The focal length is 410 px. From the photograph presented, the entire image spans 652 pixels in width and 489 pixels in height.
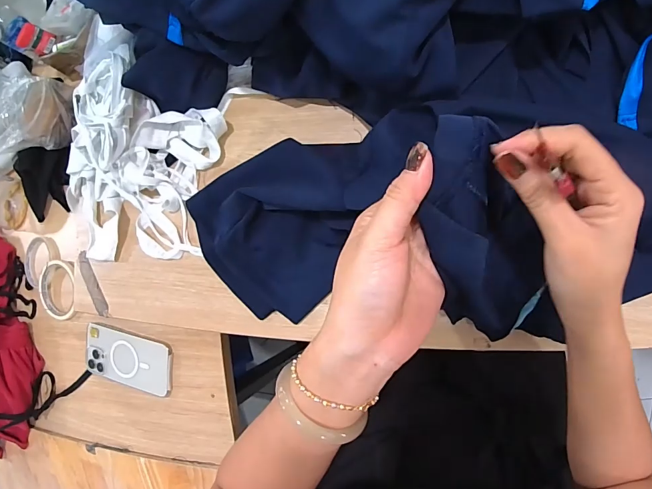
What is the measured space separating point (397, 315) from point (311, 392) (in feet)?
0.25

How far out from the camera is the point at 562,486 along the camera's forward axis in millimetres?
338

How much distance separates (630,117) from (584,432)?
282 mm

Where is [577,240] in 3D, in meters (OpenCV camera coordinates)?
(0.128, -0.003, 0.181)

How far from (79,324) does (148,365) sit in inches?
6.25

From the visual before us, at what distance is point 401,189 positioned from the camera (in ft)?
0.71

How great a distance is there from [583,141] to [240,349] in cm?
46.7

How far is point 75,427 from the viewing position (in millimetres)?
557

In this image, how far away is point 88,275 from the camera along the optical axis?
1.684 feet

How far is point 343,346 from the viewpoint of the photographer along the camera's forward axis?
225mm

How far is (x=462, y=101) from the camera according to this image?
319 millimetres

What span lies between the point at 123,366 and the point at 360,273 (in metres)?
0.47

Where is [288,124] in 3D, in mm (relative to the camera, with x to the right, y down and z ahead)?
(-47, -140, 469)

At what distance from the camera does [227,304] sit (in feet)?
1.54

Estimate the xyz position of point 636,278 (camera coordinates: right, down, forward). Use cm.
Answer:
(29.0, 3.1, 30.5)

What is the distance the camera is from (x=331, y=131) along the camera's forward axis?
0.45 m

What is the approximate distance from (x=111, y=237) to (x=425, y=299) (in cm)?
42.7

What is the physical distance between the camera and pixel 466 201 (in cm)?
22.2
